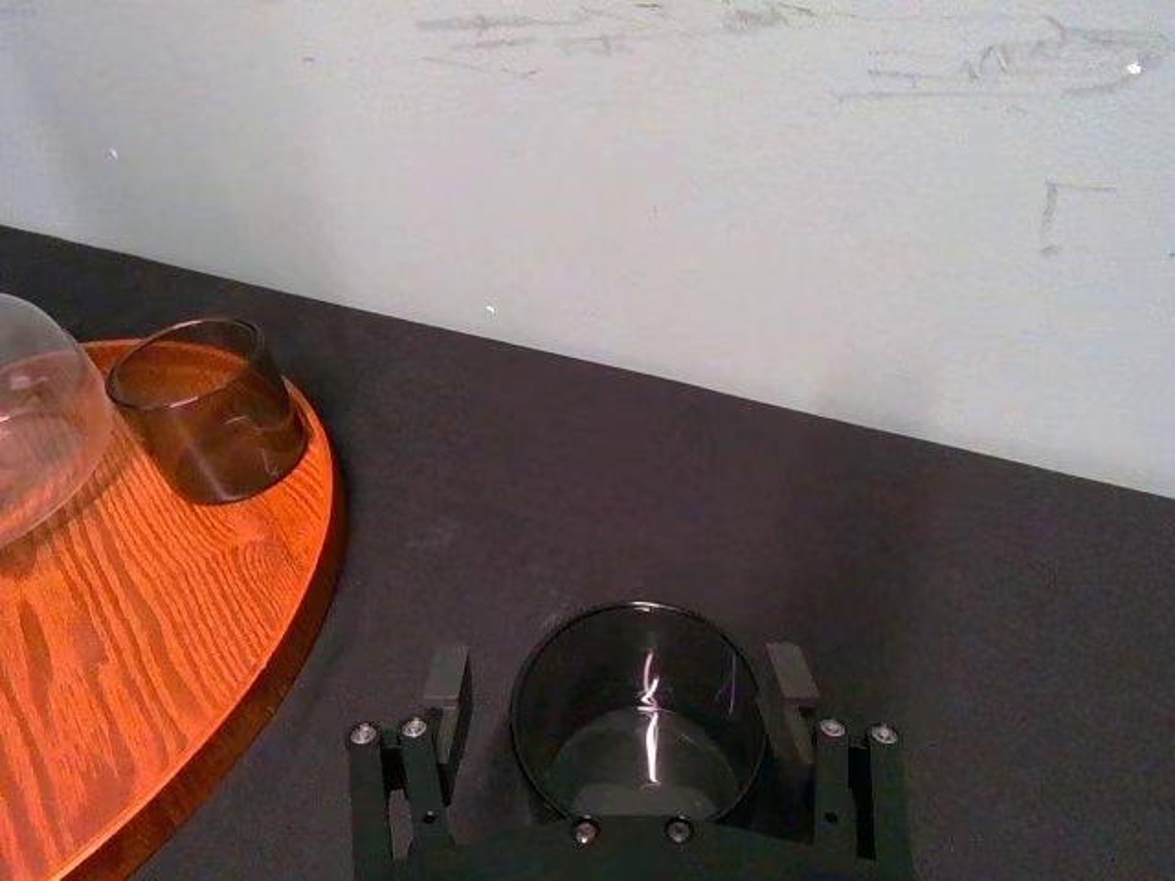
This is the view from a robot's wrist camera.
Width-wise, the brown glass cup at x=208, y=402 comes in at sixty-two millimetres.
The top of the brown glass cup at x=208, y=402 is sixty-one millimetres above the tabletop.
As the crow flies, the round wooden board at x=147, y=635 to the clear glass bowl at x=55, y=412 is one hundred sixteen millimetres.
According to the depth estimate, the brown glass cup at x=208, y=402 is two hundred ninety-three millimetres from the camera.
